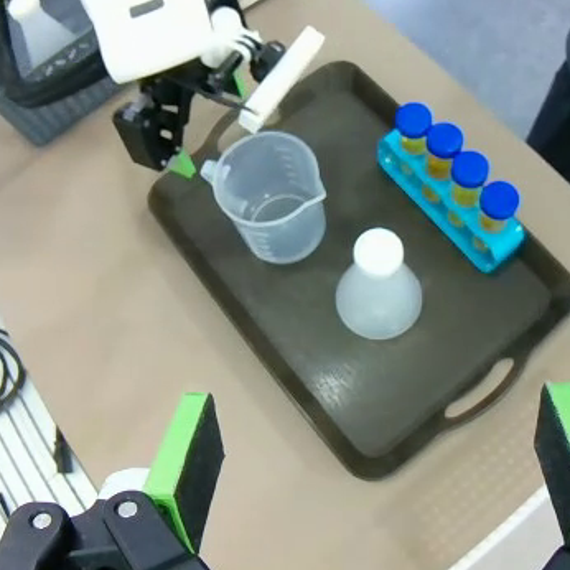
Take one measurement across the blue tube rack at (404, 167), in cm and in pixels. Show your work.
Physical size ≈ 17.4 cm
Edge pixels: (387, 134), (509, 256)
Size in pixels = √((509 - 387)² + (256 - 134)²) = 173 px
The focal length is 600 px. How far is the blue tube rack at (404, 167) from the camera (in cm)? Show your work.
Depth = focal length × physical size / size in pixels = 600 × 17.4 / 173 = 60.3 cm
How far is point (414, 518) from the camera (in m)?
0.51
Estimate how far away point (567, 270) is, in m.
0.57
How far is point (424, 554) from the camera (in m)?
0.50
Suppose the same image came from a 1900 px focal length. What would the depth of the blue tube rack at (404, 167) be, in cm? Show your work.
Depth = focal length × physical size / size in pixels = 1900 × 17.4 / 173 = 191.1 cm
